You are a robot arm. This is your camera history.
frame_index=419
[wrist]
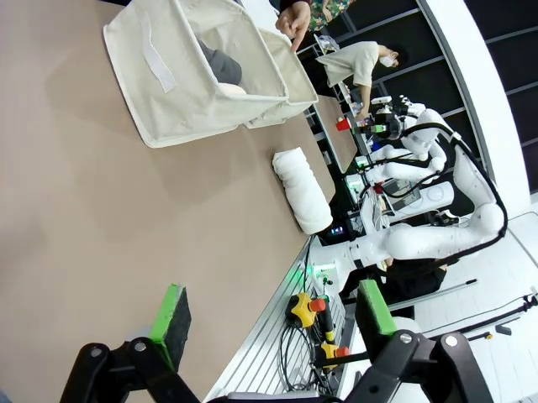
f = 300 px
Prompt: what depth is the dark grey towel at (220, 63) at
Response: roughly 50 centimetres

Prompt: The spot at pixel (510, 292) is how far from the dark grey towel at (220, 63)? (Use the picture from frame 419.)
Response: roughly 353 centimetres

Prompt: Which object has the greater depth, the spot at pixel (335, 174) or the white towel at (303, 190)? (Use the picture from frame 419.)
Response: the spot at pixel (335, 174)

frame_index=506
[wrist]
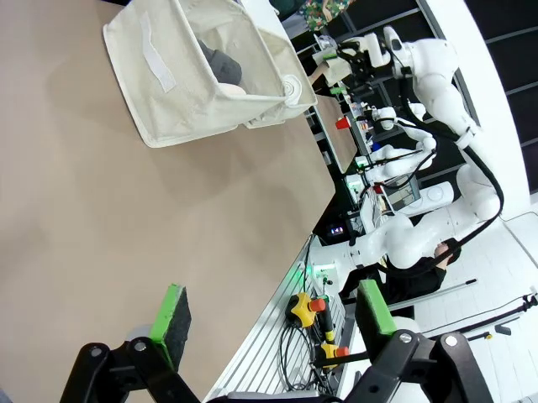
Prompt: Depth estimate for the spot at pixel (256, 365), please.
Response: roughly 65 centimetres

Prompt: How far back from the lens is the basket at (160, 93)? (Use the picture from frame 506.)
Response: roughly 35 centimetres

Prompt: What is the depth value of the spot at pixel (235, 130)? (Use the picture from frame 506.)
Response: roughly 63 centimetres

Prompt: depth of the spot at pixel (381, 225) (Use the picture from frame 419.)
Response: roughly 258 centimetres

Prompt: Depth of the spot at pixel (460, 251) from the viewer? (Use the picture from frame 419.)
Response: roughly 87 centimetres

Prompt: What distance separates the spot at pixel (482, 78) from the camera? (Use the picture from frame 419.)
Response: roughly 312 centimetres

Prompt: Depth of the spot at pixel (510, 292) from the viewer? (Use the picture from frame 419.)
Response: roughly 245 centimetres

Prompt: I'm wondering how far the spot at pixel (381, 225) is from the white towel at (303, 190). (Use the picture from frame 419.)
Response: roughly 210 centimetres

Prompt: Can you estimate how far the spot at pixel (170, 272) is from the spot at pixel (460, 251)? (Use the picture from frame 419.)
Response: roughly 92 centimetres

